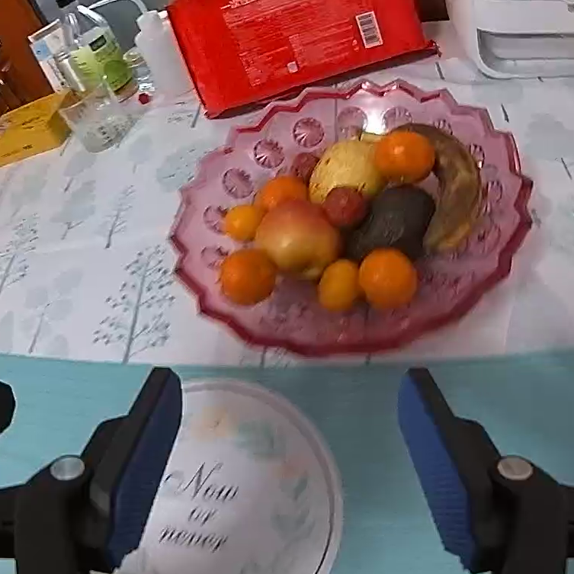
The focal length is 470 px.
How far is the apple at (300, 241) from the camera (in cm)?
35.6
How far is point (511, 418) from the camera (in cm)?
27.5
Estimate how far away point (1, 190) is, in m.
0.65
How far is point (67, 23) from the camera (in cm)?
57.9
